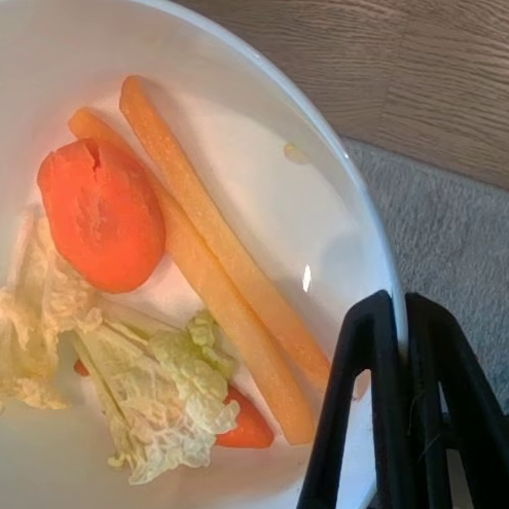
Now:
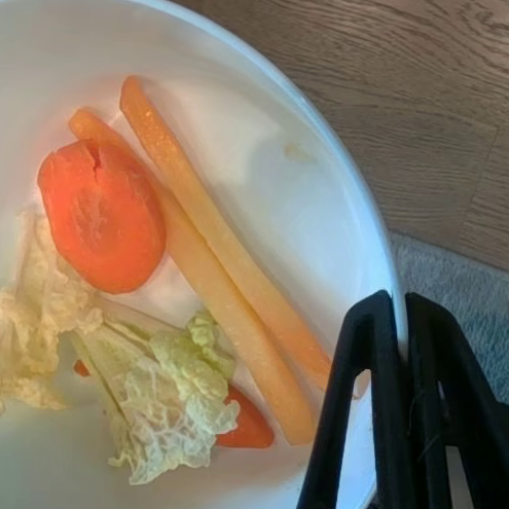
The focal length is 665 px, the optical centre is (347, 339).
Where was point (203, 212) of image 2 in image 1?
moved
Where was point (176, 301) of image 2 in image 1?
moved
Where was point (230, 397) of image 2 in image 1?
moved
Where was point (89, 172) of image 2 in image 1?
moved
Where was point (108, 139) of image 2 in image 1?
moved
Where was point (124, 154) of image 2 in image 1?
moved
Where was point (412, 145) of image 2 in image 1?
[327, 35]
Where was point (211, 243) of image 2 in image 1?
moved
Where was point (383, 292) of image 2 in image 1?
on the gripper
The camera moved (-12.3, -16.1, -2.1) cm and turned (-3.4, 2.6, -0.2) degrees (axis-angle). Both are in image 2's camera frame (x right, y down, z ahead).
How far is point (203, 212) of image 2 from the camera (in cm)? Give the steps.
Match in image 1: it moved, so can't triangulate
Estimated depth ≈ 14.7 cm
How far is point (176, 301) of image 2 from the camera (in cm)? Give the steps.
Match in image 1: it moved, so can't triangulate
Estimated depth ≈ 16.2 cm
